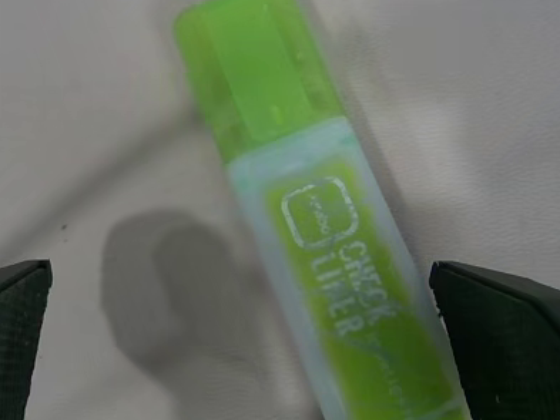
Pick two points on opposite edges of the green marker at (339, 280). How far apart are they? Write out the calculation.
Real span ≈ 2.4 cm
Opposite edges: (281, 305), (408, 253)
Apparent span = √((408 − 281)² + (305 − 253)²) = 137 px
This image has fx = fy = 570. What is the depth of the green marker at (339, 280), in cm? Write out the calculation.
Distance from the camera = focal length × real span ÷ apparent span = 570 × 2.4 ÷ 137 = 10.0 cm
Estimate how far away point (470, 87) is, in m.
0.110
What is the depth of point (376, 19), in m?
0.114
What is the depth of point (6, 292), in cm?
8.1
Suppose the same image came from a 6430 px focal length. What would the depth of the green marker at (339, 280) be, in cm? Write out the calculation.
Distance from the camera = focal length × real span ÷ apparent span = 6430 × 2.4 ÷ 137 = 112.6 cm
